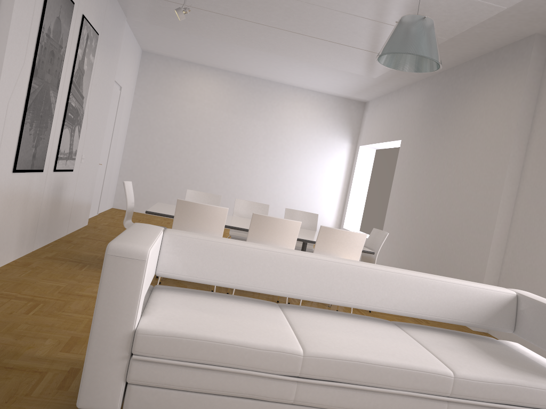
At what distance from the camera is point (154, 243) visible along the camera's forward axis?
2228 millimetres

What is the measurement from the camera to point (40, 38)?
4157 mm

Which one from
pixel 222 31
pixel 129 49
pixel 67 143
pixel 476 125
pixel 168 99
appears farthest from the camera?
pixel 168 99

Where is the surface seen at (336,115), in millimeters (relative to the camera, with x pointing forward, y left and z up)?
(11024, -1473, 1839)

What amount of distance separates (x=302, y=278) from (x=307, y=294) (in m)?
0.09

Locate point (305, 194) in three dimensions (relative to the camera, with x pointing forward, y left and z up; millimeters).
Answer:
(11013, -752, 12)

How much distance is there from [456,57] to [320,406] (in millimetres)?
5935

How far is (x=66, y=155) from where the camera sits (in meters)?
5.59

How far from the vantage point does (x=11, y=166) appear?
4119mm

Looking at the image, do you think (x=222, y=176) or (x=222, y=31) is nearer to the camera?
(x=222, y=31)

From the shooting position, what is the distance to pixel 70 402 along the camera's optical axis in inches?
90.0

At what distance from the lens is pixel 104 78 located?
6.79 metres

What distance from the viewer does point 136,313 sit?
203cm

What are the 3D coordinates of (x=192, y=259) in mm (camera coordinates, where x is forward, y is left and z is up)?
(2669, 456, -367)

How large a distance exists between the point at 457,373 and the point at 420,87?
6.77 m

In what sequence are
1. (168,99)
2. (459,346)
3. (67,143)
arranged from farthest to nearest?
(168,99) > (67,143) > (459,346)

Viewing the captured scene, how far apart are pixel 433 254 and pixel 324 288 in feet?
14.5

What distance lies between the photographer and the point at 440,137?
23.6ft

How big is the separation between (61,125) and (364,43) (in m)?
3.98

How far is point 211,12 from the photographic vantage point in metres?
6.36

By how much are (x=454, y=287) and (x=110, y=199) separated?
8.43 metres

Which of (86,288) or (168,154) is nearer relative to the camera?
(86,288)
